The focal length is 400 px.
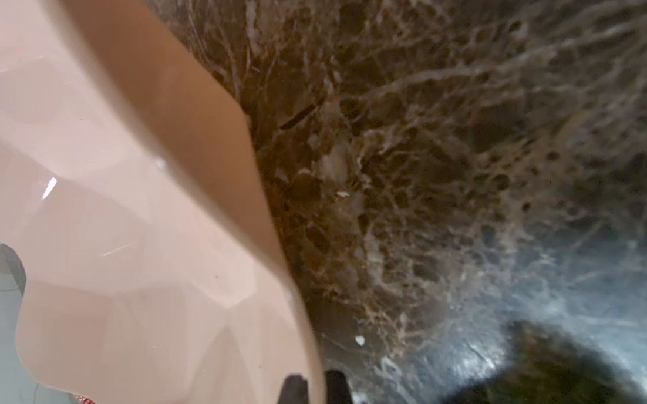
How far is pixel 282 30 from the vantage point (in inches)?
4.58

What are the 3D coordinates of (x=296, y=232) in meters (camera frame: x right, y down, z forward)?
(-0.010, 0.010, 0.145)

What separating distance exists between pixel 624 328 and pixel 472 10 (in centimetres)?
7.3

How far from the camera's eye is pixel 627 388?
0.094m

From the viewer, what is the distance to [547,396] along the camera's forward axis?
10.7 cm

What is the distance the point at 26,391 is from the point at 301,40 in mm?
718

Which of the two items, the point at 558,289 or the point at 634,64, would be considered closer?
the point at 634,64

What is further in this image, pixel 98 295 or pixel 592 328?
pixel 98 295

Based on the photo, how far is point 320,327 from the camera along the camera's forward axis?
0.156 metres

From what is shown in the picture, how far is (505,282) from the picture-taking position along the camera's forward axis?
10.2 centimetres

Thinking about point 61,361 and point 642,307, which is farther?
point 61,361

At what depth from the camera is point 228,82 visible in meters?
0.139

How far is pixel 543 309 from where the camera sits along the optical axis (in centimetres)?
9.9

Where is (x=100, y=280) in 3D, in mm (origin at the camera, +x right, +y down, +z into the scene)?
(-116, 37, 207)

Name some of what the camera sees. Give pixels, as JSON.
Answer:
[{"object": "pale pink fruit bowl", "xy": [118, 216]}]

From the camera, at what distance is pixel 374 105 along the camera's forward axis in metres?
0.107

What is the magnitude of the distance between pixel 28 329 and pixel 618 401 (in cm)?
25.0

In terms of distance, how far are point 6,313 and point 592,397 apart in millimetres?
735
